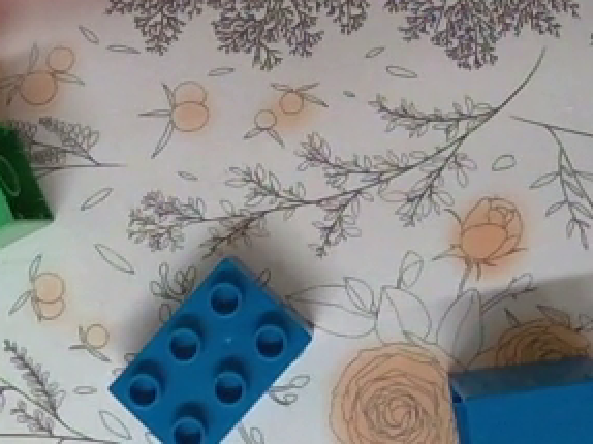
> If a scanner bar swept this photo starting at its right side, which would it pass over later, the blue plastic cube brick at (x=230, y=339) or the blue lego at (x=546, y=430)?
the blue plastic cube brick
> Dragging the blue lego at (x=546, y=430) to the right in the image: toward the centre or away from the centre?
away from the centre
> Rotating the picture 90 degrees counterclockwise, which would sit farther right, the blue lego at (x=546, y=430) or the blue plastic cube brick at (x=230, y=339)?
the blue lego
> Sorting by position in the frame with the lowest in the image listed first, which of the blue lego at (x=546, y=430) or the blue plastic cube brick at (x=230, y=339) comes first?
the blue lego
